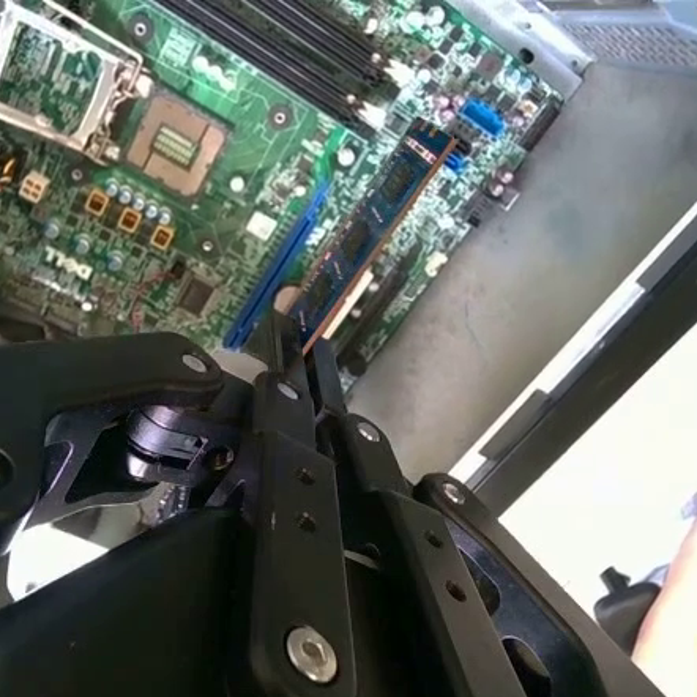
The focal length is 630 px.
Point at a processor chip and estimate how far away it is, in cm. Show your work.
Position in the image: (175, 149)
Edges: (138, 125), (211, 163)
Apparent size = √((211 - 138)² + (163 - 125)²) = 82 px
True size ≈ 3.9 cm
Distance from the camera = focal length · true size / apparent size = 630 · 3.9 / 82 = 30.0 cm
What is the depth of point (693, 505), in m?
0.79
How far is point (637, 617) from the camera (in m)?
0.83
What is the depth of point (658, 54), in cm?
24.1
